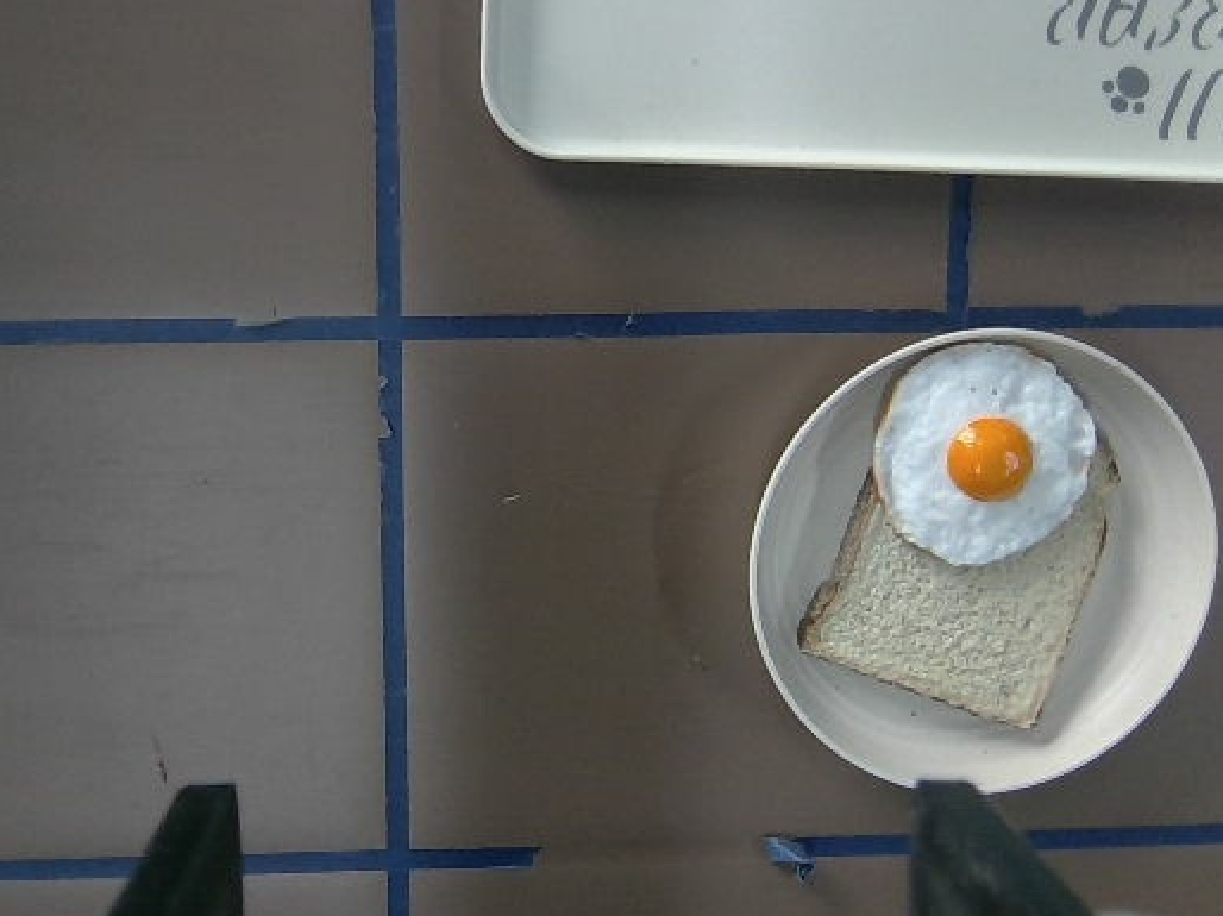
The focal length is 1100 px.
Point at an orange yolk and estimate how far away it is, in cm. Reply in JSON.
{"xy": [988, 453], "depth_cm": 43.9}
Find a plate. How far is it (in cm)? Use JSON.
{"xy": [1143, 615], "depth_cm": 47.3}
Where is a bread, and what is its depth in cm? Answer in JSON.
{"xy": [962, 636], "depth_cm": 46.7}
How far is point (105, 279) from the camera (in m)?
0.46
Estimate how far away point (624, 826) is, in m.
0.49
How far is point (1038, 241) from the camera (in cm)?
46.5
